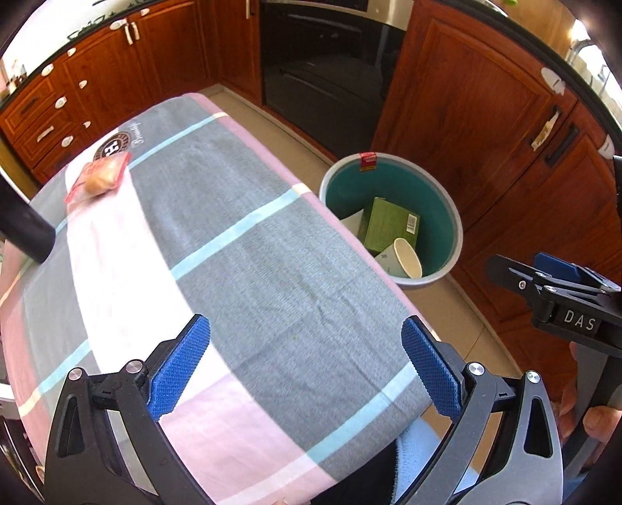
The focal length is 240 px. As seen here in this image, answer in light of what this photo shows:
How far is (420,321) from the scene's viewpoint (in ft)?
0.32

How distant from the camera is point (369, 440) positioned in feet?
0.50

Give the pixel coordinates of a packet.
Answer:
(99, 177)

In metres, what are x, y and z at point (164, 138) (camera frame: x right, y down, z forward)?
(-0.219, -0.179, 0.297)

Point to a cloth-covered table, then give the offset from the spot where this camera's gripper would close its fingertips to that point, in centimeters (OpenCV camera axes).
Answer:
[241,280], offset (-5.6, -1.0, 7.9)

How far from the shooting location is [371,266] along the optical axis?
0.730 feet

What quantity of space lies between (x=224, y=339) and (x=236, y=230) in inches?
4.19

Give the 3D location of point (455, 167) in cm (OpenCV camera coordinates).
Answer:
(35.9, -20.3, 46.0)

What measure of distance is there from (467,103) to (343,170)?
323 millimetres

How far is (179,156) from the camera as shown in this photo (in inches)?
10.85

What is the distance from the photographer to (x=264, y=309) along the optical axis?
20.0cm

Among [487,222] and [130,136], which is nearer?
[130,136]

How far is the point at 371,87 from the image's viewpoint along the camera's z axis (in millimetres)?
500

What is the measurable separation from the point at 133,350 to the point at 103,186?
0.23 m

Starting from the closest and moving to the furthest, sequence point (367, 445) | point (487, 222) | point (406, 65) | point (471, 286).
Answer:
point (367, 445)
point (406, 65)
point (487, 222)
point (471, 286)

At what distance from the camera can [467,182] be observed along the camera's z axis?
1.488 feet

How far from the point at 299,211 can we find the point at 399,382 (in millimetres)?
192

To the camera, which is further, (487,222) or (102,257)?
(487,222)

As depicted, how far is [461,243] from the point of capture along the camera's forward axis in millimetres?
304
